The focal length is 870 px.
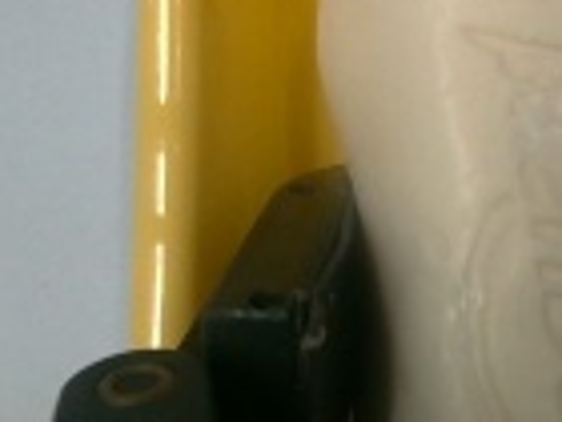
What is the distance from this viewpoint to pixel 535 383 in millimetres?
67

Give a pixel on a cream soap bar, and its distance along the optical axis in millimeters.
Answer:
(555,78), 67 millimeters

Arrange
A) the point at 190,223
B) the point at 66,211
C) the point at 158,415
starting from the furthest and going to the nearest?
the point at 66,211 → the point at 190,223 → the point at 158,415

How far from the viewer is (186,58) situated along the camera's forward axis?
9.6cm

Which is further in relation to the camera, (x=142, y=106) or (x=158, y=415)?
(x=142, y=106)

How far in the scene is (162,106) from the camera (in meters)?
0.10

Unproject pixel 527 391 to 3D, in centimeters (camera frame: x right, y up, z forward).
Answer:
(2.0, -1.4, 6.7)

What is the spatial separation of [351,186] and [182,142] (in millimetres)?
20

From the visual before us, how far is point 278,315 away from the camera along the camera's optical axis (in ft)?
0.23

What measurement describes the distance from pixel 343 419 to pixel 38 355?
6.7cm

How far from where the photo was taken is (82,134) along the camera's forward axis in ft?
0.44

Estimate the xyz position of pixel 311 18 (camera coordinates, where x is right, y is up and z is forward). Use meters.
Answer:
(0.004, 0.025, 0.115)

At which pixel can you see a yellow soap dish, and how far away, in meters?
[170, 18], 0.096 meters

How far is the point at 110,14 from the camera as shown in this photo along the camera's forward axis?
13.4cm

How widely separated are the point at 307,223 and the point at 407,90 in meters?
0.02

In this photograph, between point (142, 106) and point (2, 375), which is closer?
point (142, 106)

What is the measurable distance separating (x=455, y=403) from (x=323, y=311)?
0.043ft

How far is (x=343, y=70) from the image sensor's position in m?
0.08

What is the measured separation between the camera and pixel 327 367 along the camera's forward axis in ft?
0.24
